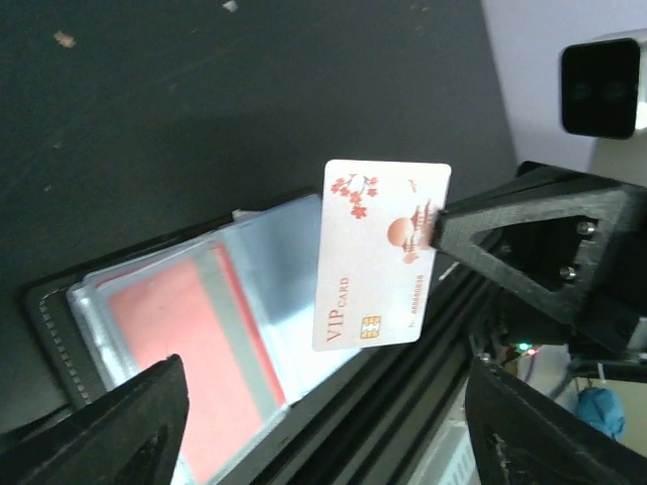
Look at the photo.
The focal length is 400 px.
pixel (40, 56) depth (from camera): 14 cm.
pixel (400, 72) depth value: 35 cm.
pixel (274, 356) range from camera: 19 cm.
depth reading for pixel (75, 302): 14 cm.
